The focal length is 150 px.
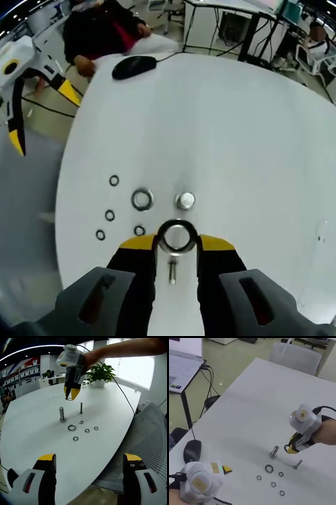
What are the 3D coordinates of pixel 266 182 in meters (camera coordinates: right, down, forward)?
(0.177, 0.025, 0.224)

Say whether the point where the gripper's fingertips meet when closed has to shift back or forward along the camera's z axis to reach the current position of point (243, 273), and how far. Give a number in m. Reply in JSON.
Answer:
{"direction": "back", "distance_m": 0.072}

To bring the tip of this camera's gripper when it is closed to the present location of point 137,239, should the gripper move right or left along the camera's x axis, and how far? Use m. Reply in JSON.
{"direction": "left", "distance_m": 0.028}

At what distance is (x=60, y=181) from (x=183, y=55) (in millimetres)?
424

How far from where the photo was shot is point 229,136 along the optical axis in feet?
0.817

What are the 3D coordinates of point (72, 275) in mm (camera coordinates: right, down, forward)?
(-196, 215, 193)

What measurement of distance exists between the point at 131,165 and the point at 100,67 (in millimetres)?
327

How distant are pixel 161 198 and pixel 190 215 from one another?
0.169ft

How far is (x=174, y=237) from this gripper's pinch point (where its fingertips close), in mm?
96

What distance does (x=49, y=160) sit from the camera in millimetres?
244

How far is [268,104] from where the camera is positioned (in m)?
0.267

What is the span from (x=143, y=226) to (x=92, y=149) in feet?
0.551

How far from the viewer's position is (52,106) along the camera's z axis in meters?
1.167

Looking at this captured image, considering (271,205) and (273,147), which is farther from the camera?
(273,147)

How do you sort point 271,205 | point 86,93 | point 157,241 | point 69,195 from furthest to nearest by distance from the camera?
point 86,93 > point 69,195 > point 271,205 > point 157,241

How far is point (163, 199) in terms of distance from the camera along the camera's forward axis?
0.226m

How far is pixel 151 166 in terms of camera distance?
0.790 ft

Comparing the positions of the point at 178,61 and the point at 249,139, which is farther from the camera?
the point at 178,61

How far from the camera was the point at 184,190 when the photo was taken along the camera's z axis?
229 mm

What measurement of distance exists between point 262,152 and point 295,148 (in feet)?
0.349

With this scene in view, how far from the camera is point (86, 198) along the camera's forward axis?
233 mm

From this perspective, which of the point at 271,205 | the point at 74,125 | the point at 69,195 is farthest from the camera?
the point at 74,125

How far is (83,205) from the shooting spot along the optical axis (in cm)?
22.9

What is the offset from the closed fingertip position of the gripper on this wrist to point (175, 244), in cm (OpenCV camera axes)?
(0.4, 5.3, 8.3)

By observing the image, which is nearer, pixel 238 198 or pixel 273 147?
pixel 238 198

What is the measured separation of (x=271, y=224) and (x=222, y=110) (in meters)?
0.234

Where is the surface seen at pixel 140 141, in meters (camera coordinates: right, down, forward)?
(-0.048, -0.046, 0.253)
